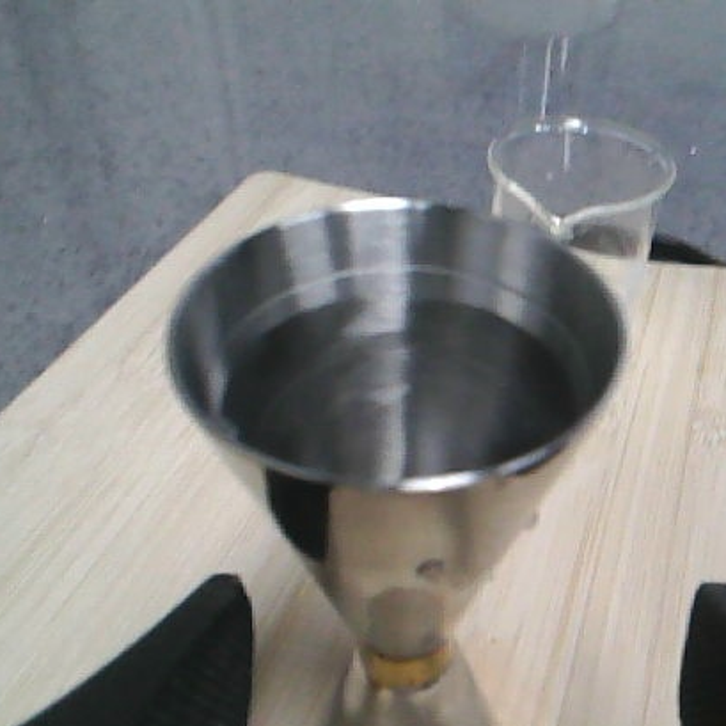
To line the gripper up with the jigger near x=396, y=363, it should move 1 cm to the left and 3 cm up.
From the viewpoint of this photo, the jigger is 12 cm away.
